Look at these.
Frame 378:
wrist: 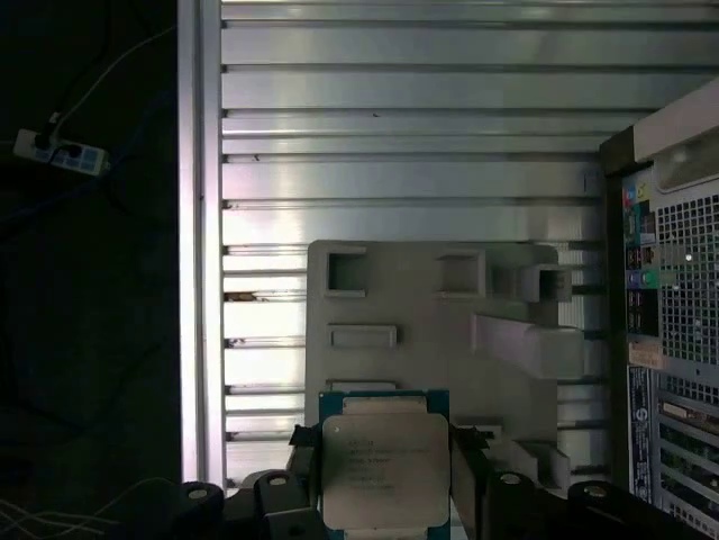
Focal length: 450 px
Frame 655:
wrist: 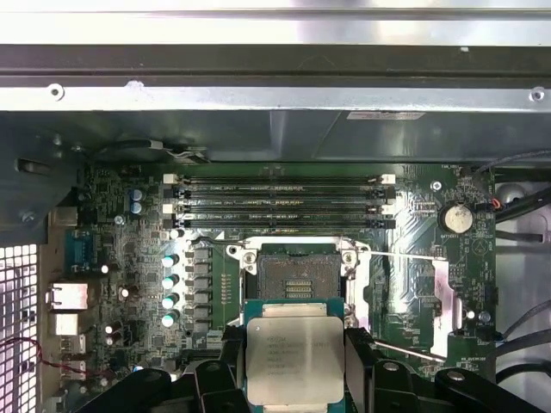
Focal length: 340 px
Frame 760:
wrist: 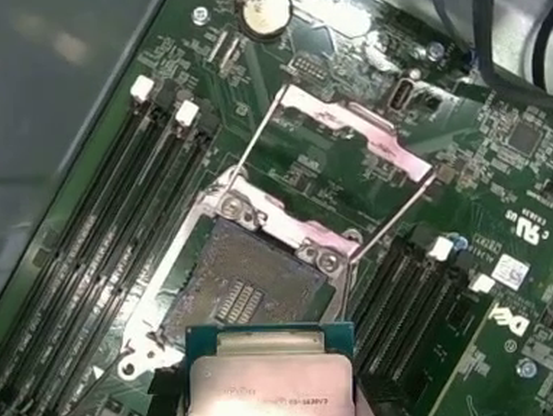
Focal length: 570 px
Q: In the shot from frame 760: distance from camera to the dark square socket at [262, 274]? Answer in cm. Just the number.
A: 24.4
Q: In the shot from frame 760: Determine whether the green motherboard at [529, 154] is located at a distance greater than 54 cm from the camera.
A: no
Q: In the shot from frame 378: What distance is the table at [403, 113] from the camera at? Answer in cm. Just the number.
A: 39.1
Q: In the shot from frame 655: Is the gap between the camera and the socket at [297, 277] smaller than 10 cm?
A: no
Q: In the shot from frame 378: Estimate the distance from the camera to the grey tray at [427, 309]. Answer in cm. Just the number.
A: 38.0
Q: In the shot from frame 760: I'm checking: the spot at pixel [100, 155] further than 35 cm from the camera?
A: no
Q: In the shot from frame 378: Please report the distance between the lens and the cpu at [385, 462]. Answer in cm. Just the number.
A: 14.2
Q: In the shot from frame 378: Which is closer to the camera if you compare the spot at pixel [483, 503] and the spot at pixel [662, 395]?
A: spot at pixel [483, 503]
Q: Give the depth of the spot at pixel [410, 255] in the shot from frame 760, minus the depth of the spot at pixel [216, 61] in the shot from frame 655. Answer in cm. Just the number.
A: 15.0
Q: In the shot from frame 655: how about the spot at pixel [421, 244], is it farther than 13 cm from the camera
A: yes
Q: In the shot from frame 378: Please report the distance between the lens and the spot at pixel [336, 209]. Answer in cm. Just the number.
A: 38.4
